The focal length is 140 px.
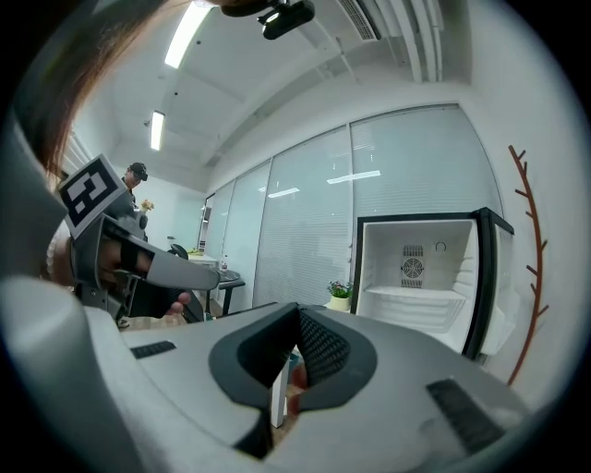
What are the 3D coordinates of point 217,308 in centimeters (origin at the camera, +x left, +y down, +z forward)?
(135.6, 128.7, 204.0)

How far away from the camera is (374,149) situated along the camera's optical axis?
948mm

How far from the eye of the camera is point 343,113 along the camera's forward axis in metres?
1.182

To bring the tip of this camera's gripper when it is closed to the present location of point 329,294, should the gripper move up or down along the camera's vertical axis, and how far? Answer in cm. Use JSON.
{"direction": "down", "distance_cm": 41.8}

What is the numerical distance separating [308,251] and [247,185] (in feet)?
5.355

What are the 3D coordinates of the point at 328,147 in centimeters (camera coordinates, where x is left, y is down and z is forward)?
(-31.8, -85.8, 124.4)

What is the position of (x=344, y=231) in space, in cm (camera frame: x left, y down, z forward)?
(-36.7, -1.4, 102.0)

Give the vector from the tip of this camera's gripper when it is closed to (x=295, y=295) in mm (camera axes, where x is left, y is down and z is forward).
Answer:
(5, 512, 1101)

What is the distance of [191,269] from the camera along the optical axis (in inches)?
4.21

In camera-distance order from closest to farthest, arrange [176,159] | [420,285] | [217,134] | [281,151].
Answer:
[420,285] < [281,151] < [217,134] < [176,159]

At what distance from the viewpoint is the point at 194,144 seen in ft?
9.278

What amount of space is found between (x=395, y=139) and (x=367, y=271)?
1085 mm

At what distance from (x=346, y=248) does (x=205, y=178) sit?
475.8cm

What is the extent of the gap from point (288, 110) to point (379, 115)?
158.6 centimetres

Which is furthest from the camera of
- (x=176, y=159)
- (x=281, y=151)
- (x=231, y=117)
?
(x=176, y=159)

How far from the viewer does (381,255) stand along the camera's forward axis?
1.903 ft

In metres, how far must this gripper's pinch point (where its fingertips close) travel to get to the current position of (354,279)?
0.417

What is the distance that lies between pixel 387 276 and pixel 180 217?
466.3cm

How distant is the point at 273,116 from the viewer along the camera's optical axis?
2.100 m

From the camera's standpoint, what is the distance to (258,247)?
165.6cm

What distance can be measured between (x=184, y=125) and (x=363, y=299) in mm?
4239

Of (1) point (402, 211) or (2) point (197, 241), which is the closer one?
(1) point (402, 211)

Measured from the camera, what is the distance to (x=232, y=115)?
2040 millimetres

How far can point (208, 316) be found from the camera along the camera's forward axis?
89.1 cm

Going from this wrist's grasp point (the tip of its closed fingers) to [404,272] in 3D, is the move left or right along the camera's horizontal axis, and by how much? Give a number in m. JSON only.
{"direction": "right", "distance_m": 0.471}

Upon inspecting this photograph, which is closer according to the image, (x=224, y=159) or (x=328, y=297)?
(x=328, y=297)
